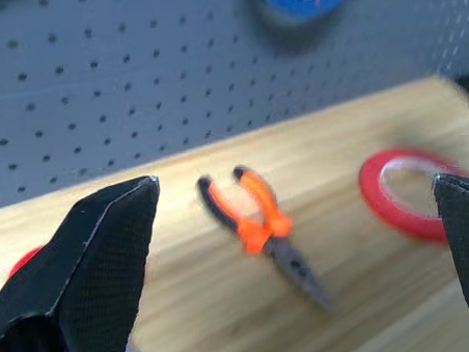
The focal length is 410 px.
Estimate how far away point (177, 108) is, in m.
0.370
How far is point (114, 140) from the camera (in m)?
0.354
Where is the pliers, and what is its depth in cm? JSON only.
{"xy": [270, 237], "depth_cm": 32.4}
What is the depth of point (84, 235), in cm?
7.0
